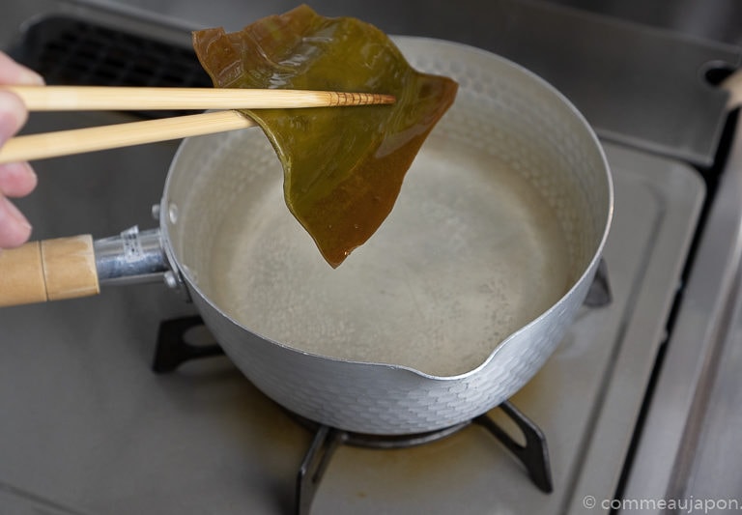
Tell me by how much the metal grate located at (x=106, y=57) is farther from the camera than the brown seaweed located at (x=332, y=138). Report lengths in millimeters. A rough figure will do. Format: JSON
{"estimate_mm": 145}

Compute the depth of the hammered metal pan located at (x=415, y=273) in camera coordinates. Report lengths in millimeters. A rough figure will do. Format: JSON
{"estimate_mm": 522}

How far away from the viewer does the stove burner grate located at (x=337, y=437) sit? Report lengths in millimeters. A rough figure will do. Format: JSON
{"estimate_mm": 479}

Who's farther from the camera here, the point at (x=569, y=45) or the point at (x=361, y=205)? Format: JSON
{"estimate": "point at (x=569, y=45)"}

